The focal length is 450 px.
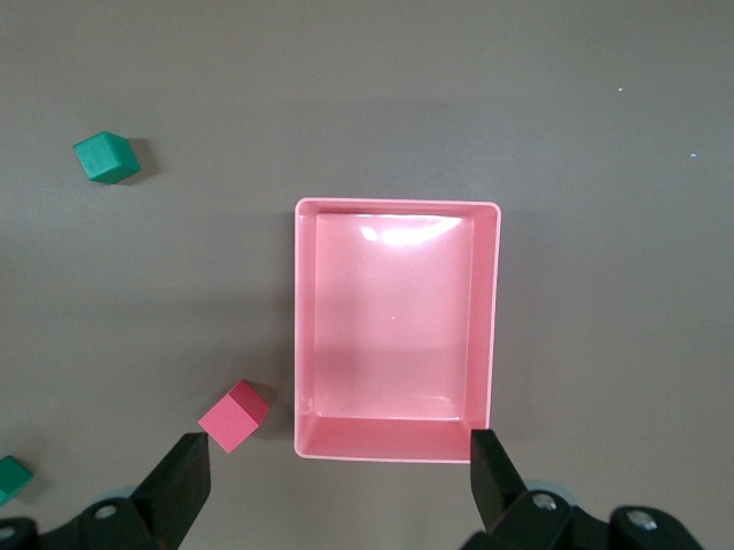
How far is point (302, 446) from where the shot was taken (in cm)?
56.1

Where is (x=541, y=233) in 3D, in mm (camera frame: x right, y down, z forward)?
(238, -60, 612)

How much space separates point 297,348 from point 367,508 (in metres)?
0.299

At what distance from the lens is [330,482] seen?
66.2 cm

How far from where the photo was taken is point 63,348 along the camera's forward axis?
0.649 meters

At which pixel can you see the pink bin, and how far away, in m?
(395, 332), 0.633 m

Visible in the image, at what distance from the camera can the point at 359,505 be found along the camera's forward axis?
0.665 meters

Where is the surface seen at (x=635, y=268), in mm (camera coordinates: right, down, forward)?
(371, -11, 613)

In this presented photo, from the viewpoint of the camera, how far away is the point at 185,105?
0.605 m

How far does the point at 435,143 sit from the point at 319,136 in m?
0.158

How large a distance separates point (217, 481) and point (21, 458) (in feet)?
0.992

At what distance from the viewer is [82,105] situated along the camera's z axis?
23.95 inches

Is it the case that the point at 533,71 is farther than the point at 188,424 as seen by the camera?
No

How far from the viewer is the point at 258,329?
638mm

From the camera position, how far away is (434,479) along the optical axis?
656 millimetres

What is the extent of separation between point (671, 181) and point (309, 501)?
2.266 feet

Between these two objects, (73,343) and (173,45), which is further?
(73,343)
